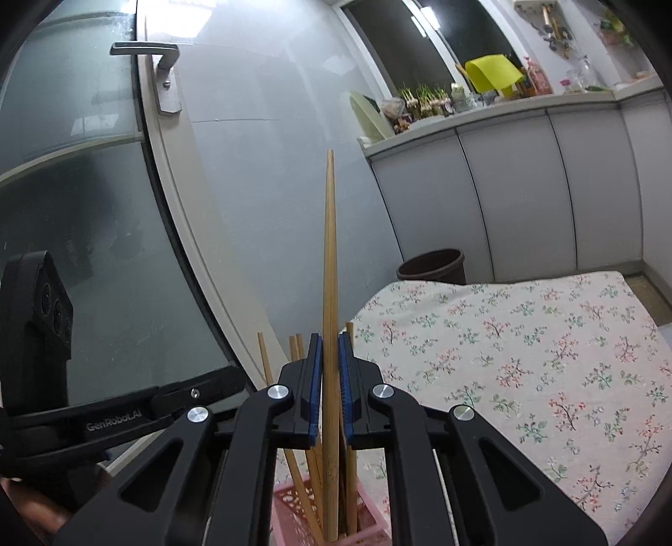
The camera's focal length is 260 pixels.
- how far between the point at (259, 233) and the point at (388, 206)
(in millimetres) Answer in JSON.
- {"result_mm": 694}
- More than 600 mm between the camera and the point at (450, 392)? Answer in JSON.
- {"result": false}
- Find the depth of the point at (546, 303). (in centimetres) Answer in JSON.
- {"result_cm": 35.4}
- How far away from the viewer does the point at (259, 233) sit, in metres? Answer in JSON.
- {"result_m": 0.562}
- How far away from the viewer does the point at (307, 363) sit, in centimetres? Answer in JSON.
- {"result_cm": 9.6}
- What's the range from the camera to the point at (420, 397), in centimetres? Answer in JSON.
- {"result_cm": 32.4}
